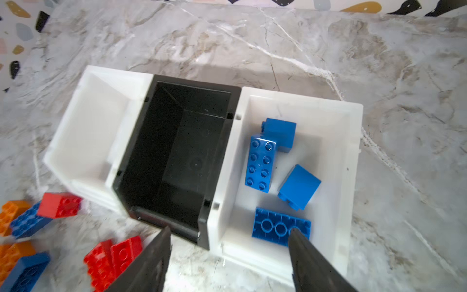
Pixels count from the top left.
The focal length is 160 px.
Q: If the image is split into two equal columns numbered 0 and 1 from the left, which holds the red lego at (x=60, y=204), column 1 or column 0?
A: Column 0.
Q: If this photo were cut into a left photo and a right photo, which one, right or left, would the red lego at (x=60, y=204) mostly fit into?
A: Left.
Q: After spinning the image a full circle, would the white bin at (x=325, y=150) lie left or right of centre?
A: Right.
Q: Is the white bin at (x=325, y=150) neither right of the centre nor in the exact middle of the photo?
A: No.
